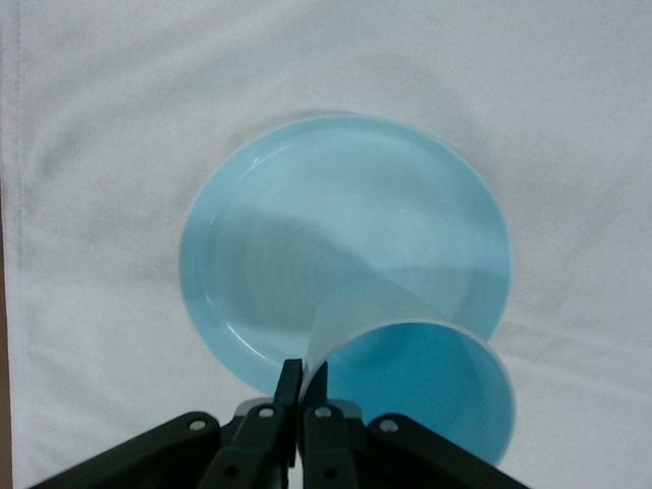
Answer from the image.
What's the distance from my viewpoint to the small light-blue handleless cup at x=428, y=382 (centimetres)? 19.4 centimetres
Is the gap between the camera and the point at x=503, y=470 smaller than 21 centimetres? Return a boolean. false
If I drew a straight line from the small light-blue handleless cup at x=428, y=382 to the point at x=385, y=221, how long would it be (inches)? 3.4 inches
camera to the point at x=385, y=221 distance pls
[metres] 0.218 metres
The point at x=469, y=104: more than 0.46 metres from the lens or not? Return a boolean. false
